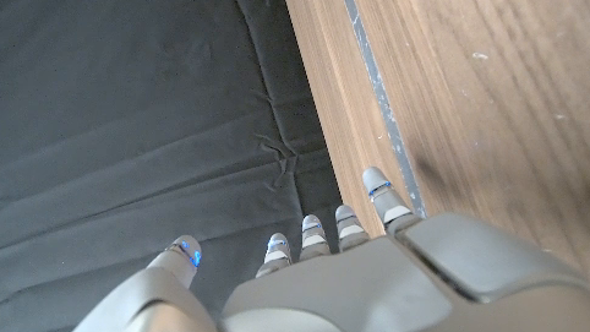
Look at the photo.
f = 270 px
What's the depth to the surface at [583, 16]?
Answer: About 9.7 centimetres.
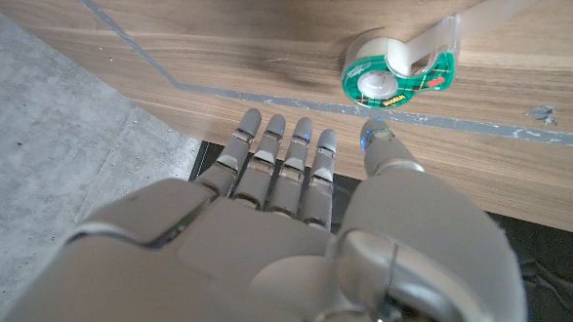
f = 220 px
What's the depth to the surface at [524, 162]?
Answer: About 21.9 centimetres.
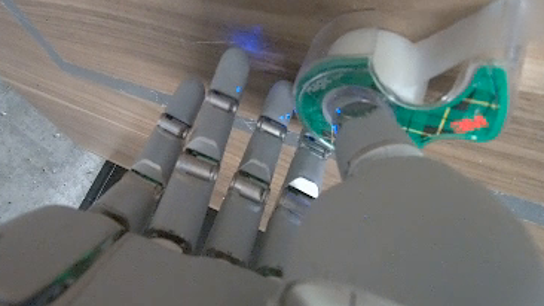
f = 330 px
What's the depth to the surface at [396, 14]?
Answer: About 12.3 centimetres.
